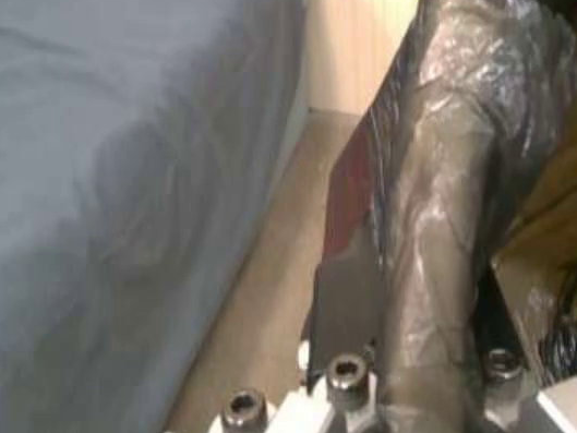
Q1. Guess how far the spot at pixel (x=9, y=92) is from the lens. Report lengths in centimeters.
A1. 52.0 centimeters

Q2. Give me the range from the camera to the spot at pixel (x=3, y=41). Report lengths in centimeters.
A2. 58.6 centimeters

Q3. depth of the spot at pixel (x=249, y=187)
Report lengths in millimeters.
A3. 652 millimeters

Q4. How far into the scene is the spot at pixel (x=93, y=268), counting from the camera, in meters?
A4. 0.427 meters

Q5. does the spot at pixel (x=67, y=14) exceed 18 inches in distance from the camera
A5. yes

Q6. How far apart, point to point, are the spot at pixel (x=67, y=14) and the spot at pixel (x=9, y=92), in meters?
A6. 0.126 meters

